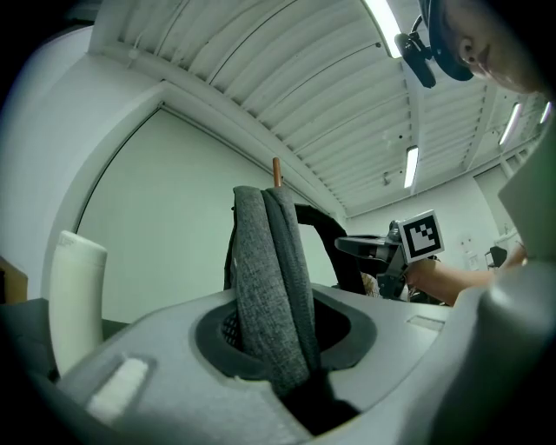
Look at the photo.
Q: Tell me the distance from the viewpoint to the point at (332, 197).
A: about 2.90 m
Q: Tell me the distance from the viewpoint to the point at (265, 154).
A: about 1.56 m
Q: Tell me the distance from the viewpoint to the point at (329, 192).
A: about 2.80 m
Q: Tell me the distance from the viewpoint to the point at (312, 169).
A: about 2.21 m
Q: Tell me the distance from the viewpoint to the point at (342, 211).
A: about 3.42 m
Q: Tell me the distance from the viewpoint to the point at (273, 142).
A: about 1.57 m
Q: Is the point at (302, 132) more distant from the camera than 0.7 m? Yes or no?
A: yes
